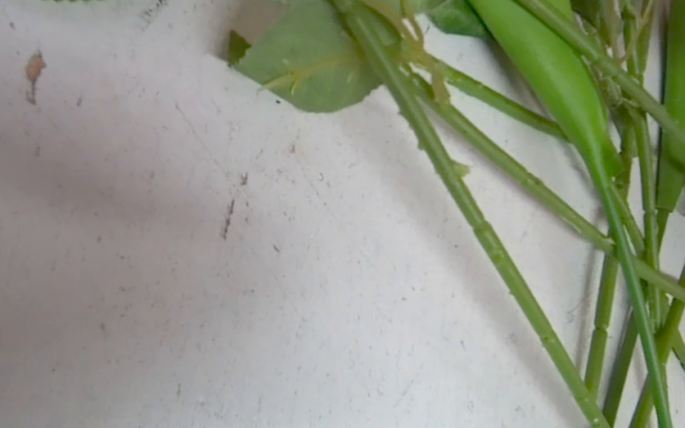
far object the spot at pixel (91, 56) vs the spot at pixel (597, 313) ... the spot at pixel (597, 313)
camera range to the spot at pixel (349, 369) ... 6.6 inches
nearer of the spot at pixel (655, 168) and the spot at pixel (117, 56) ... the spot at pixel (117, 56)
